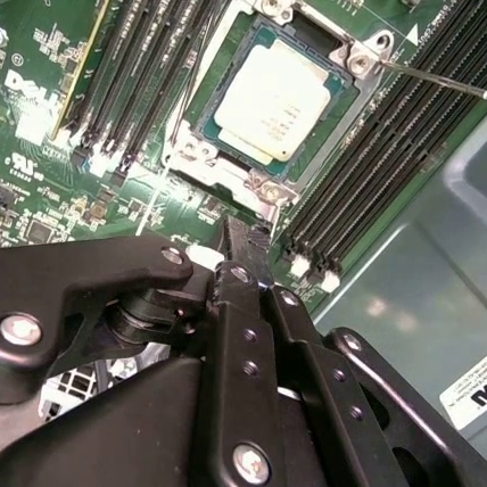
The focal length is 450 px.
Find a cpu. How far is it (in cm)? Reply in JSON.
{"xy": [275, 100], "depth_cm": 20.2}
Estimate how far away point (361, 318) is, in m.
0.234
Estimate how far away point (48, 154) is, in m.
0.227
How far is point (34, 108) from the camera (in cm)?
21.5
